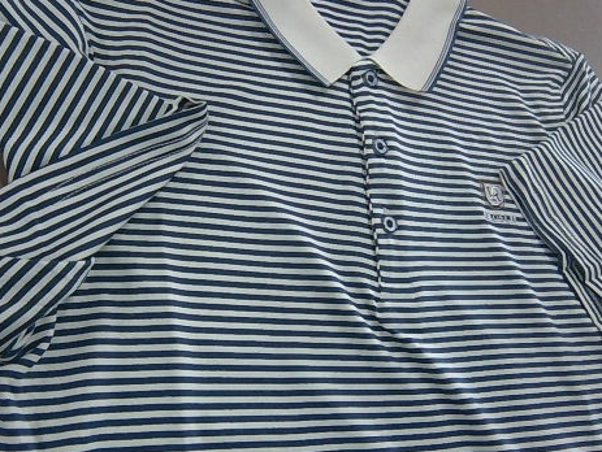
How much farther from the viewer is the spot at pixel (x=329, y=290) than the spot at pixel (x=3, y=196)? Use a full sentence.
The depth of the spot at pixel (x=329, y=290) minus the depth of the spot at pixel (x=3, y=196) comes out to 6.4 centimetres.
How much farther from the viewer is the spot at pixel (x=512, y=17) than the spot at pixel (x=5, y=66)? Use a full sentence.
The depth of the spot at pixel (x=512, y=17) minus the depth of the spot at pixel (x=5, y=66) comes out to 20.0 centimetres.
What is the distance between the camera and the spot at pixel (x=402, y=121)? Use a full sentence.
The estimated depth of the spot at pixel (x=402, y=121) from the camera is 40.8 centimetres.
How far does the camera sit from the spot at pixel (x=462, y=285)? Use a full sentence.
The spot at pixel (x=462, y=285) lies at roughly 38.7 centimetres from the camera.
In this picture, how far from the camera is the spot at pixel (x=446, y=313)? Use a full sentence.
In camera coordinates, the spot at pixel (x=446, y=313) has a depth of 37.4 centimetres.
